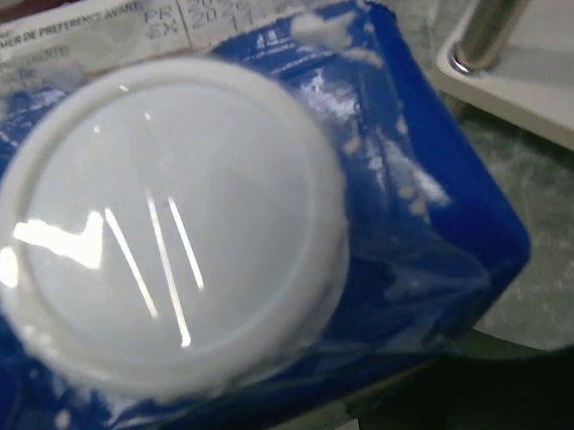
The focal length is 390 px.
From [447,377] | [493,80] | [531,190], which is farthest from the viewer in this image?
[531,190]

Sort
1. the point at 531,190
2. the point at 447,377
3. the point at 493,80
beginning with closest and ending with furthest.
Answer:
the point at 447,377
the point at 493,80
the point at 531,190

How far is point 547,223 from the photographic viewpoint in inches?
10.69

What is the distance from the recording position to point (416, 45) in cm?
32.9

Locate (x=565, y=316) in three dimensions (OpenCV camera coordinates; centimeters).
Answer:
(17.4, 6.4, 25.0)

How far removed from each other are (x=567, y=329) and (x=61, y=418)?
0.289 meters

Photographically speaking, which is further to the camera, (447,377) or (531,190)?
(531,190)

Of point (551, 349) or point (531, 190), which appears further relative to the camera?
point (531, 190)

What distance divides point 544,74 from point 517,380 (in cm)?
26.3

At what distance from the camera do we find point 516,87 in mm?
235

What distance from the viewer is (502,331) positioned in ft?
0.821

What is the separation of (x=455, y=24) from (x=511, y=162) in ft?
0.434

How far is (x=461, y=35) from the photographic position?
0.765 ft

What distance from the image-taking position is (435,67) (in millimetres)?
249

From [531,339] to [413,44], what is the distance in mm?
239

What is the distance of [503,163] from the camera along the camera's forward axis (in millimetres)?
289

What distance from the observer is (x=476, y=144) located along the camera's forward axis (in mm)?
295

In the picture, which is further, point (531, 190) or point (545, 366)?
point (531, 190)

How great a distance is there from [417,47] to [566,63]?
119 millimetres

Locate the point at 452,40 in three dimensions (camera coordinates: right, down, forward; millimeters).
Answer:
(104, -109, 248)

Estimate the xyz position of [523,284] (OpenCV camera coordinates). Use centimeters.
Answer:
(15.3, 4.5, 25.9)

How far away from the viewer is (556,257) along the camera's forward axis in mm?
263

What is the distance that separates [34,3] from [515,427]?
7.65 inches
